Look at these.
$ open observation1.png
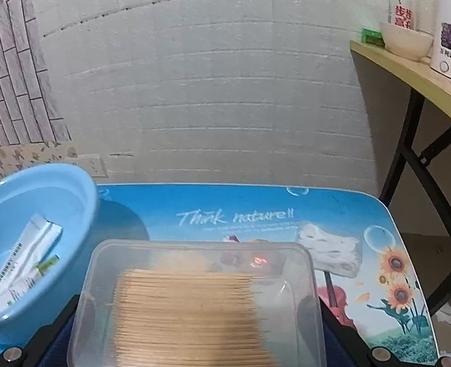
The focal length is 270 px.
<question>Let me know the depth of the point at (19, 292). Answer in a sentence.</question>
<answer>The camera is 19 centimetres from the point at (19, 292).</answer>
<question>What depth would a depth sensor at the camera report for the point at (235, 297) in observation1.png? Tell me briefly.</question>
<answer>About 9 centimetres.</answer>
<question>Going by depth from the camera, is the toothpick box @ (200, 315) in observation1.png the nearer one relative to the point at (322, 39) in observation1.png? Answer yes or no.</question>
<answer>Yes.</answer>
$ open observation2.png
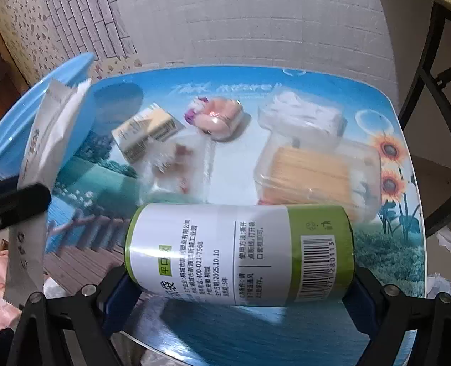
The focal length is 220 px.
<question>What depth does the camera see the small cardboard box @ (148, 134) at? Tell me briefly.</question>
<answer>20 centimetres or so.</answer>
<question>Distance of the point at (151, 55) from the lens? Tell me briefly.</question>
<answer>Close to 79 centimetres.</answer>
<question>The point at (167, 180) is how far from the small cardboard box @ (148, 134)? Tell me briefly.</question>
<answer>~5 centimetres</answer>
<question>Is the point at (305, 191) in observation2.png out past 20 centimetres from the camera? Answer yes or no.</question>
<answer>No.</answer>
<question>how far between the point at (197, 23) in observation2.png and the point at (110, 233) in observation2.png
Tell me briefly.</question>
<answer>Looks like 74 centimetres.</answer>
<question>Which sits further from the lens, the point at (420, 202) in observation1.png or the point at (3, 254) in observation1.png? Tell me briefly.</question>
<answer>The point at (420, 202) in observation1.png.</answer>
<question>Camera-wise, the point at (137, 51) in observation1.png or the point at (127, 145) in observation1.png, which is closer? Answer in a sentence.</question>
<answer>That would be the point at (137, 51) in observation1.png.</answer>
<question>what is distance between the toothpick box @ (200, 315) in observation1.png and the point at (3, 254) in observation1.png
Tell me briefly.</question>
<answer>37 centimetres</answer>
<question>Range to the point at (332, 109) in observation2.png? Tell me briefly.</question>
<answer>Estimated at 19 centimetres.</answer>
